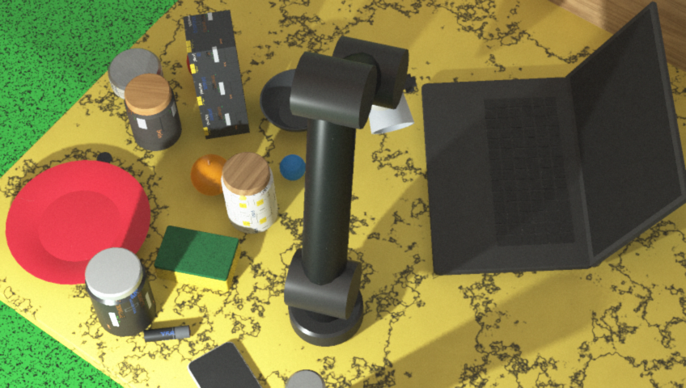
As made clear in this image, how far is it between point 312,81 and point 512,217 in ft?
1.679

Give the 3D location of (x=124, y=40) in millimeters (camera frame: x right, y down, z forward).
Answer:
(-475, -333, 3290)

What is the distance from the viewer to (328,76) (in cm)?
185.2

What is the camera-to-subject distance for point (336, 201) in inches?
77.49

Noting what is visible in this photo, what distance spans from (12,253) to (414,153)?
62.2 centimetres

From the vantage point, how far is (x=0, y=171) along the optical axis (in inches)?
122.87

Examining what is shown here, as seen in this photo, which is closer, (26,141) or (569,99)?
(569,99)

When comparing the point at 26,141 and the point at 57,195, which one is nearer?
the point at 57,195

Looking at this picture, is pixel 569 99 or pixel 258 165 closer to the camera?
pixel 258 165

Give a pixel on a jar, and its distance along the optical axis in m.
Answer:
[249, 192], 2.163 m

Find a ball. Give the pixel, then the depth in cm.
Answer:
(292, 167), 227.6 cm

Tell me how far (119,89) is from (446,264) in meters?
0.594

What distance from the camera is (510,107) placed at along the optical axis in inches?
92.39

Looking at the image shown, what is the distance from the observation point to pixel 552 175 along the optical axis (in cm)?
227.6

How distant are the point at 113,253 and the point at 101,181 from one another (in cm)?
23.0

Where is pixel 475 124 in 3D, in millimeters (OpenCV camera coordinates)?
(204, -106, 2333)

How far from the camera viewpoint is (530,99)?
2353 millimetres

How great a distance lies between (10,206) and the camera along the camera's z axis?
2284 mm

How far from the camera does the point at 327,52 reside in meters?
2.436
